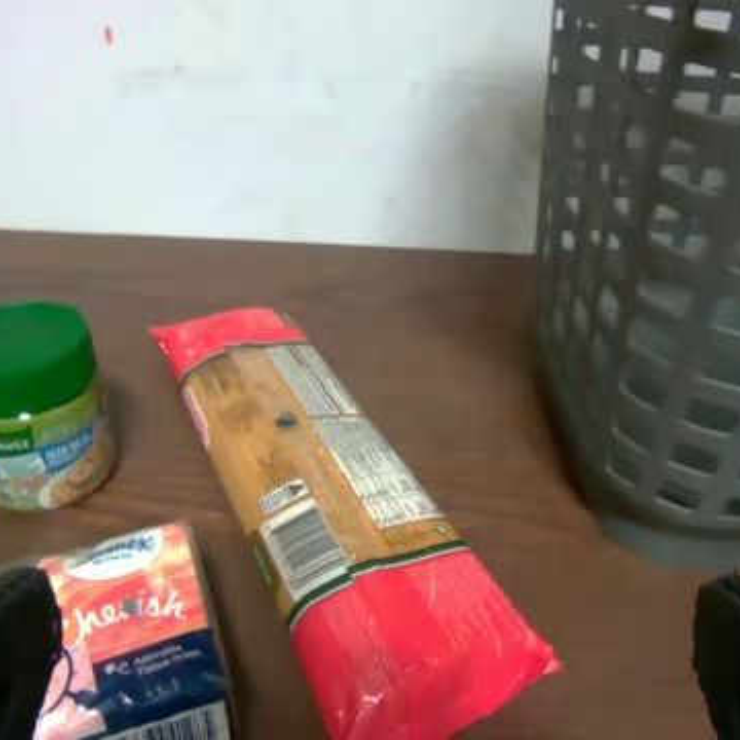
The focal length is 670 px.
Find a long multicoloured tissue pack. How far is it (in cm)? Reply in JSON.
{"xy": [140, 681], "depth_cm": 20.1}
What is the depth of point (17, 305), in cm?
32.1
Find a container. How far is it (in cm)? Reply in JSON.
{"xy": [13, 350], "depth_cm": 29.1}
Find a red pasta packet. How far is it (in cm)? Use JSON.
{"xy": [420, 648], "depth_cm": 23.9}
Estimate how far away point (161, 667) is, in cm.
20.5
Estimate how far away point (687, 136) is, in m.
0.212
